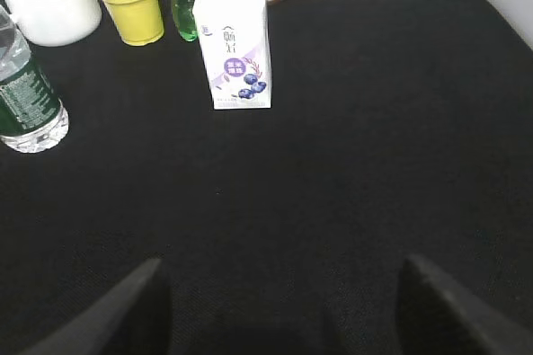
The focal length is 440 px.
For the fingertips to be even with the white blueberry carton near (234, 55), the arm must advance 10.9 inches.
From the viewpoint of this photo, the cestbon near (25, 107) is 13.6 inches away.
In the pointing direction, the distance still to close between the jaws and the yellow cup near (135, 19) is 15.2 inches.
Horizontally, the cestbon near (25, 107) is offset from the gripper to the left.
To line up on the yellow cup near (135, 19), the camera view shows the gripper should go up.
